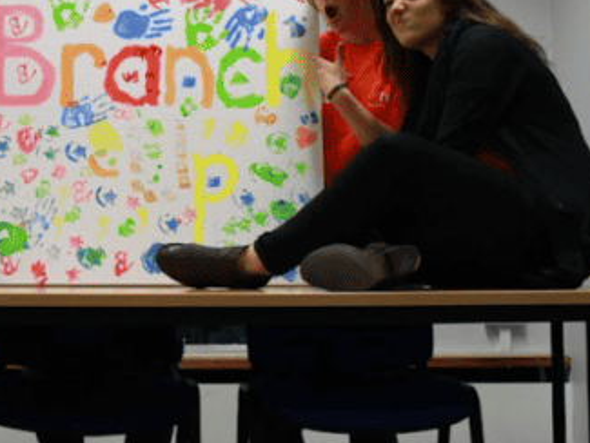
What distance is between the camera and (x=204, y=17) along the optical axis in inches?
93.6

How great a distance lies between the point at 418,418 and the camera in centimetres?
217

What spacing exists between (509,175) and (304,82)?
2.06 feet

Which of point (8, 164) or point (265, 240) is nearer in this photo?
point (265, 240)

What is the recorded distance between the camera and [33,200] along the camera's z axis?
223 cm

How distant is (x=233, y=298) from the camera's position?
5.62ft

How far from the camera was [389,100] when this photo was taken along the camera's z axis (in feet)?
7.99

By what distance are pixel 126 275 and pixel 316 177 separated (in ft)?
1.73

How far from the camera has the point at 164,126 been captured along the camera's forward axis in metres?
2.31

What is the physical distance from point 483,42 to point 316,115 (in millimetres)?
493

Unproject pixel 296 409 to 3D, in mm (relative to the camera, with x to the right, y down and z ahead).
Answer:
(-1, 417, 2159)

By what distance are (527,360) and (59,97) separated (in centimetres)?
235

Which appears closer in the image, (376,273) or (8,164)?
(376,273)

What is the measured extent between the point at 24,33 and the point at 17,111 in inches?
8.2

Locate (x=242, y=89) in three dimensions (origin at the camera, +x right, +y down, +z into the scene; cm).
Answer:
(-13, -33, 236)

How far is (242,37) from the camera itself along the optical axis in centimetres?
238

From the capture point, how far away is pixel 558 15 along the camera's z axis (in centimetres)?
406

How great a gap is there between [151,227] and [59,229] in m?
0.22

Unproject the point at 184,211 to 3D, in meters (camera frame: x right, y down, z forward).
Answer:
(-0.27, -0.02, 2.29)

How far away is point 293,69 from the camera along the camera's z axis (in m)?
2.39
